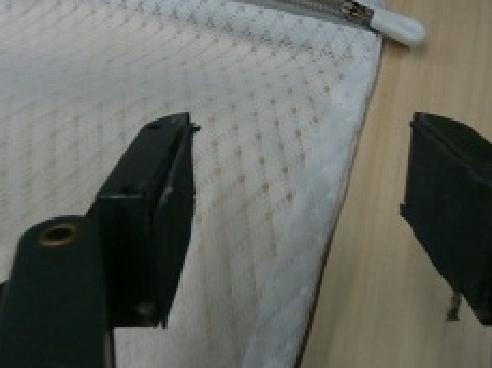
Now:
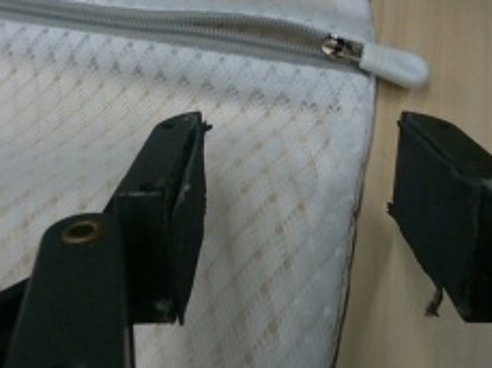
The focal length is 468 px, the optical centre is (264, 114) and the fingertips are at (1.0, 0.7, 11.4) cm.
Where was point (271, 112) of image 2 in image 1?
[296, 56]
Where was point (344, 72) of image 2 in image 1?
[358, 29]
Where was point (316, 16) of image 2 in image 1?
out of view
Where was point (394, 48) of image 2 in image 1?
[400, 14]
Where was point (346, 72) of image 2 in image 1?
[359, 29]
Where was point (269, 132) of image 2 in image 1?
[293, 69]
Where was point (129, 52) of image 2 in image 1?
[187, 3]
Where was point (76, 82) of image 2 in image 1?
[141, 24]
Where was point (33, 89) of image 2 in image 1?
[107, 26]
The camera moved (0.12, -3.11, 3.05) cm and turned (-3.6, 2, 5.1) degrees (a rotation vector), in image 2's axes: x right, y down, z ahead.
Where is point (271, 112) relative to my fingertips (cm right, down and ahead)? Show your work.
Same point in image 1: (296, 56)
Lens distortion: small
Corrected for the turn = (296, 56) rotated by (3.6, -2, -5.1) degrees = (273, 24)
Parallax in y = 24 - 112 = -88 px
Pixels from centre = 24 - 114 = -90 px
Depth = (focal length * move down - pixels from centre * move ahead) / parallax = (468 * (-3.11) - (-90) * 3.05) / (-88) = (-1455.48 - (-274.5)) / (-88) = -1180.98 / (-88) = 13.4 cm
Right of the camera = (x - centre x) * depth / focal length = (271 - 264) * 13.4 / 468 = 0.2 cm
Down from the camera = (y - centre y) * depth / focal length = (112 - 114) * 13.4 / 468 = -0.1 cm
Offset = (right, down, depth) - fingertips = (0.2, -0.1, 13.4) - (1.0, 0.7, 11.4) = (-0.8, -0.8, 2.0) cm
Between the fingers? no
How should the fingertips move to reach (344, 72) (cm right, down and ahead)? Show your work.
Same point in image 1: (358, 29)
Lens distortion: small
Corrected for the turn = (358, 29) rotated by (3.6, -2, -5.1) degrees = (333, -9)
Parallax in y = -9 - 72 = -81 px
Pixels from centre = -9 - 114 = -123 px
Depth = (focal length * move down - pixels from centre * move ahead) / parallax = (468 * (-3.11) - (-123) * 3.05) / (-81) = (-1455.48 - (-375.15)) / (-81) = -1080.33 / (-81) = 13.3 cm
Right of the camera = (x - centre x) * depth / focal length = (344 - 264) * 13.3 / 468 = 2.3 cm
Down from the camera = (y - centre y) * depth / focal length = (72 - 114) * 13.3 / 468 = -1.2 cm
Offset = (right, down, depth) - fingertips = (2.3, -1.2, 13.3) - (1.0, 0.7, 11.4) = (1.3, -1.9, 1.9) cm
Between the fingers? no
